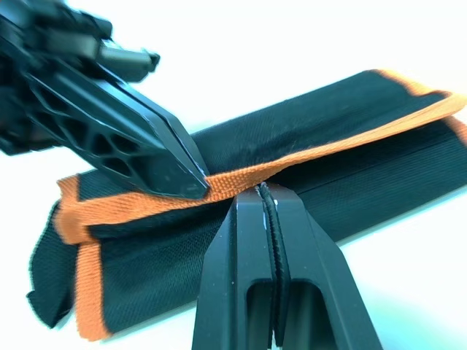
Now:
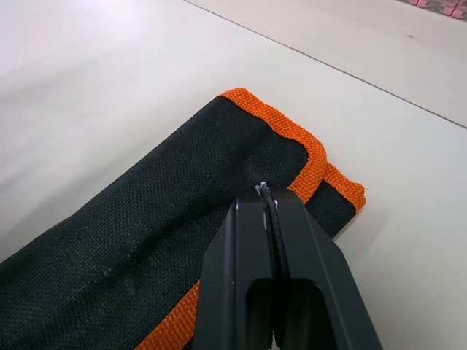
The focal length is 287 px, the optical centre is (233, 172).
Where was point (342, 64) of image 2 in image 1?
out of view
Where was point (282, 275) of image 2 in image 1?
on the gripper
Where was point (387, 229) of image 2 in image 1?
out of view
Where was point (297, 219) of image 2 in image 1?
on the gripper
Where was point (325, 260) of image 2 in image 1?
on the gripper
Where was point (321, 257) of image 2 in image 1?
on the gripper
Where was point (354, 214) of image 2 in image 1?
out of view
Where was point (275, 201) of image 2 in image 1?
on the gripper
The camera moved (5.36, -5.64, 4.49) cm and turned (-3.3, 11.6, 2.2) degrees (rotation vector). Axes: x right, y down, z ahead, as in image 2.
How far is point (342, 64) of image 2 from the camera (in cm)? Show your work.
Match in image 1: out of view, so can't triangulate
Depth ≈ 17.0 cm
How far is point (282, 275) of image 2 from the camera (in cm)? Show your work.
Match in image 1: it moves with the camera, so can't triangulate
Depth ≈ 5.9 cm
